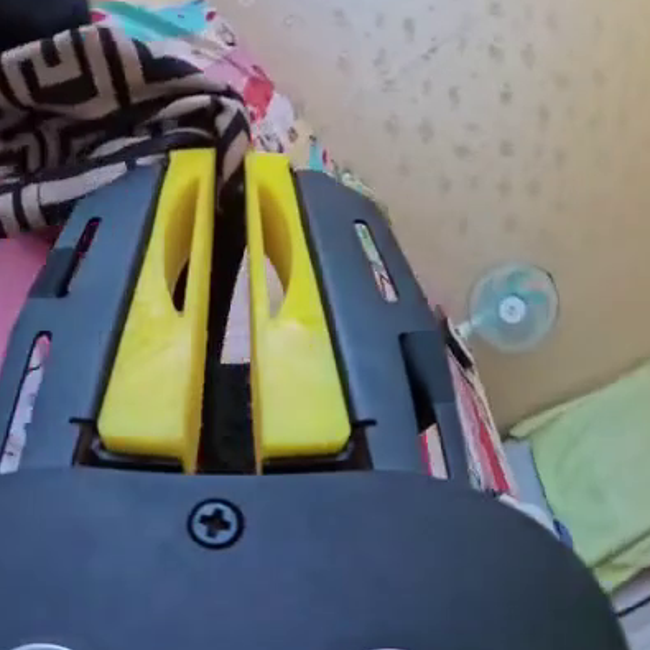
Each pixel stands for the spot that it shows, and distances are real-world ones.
Straight-line distance, the point at 612,259 to the point at 361,86: 150 centimeters.
From the viewpoint, the point at 512,446 is farther than the point at 448,143 by approximately 83 centimeters.
The point at 491,275 is at a depth of 186 centimeters.
Of the point at 612,259 and the point at 616,147, the camera is closer to the point at 616,147.
The straight-line distance between the point at 448,143 and the point at 512,446 is 171 centimeters.
Between the point at 361,86 and the point at 441,269, the object deeper in the scene is the point at 441,269.
Between the point at 441,269 and the point at 616,147, the distance is 95 centimeters.
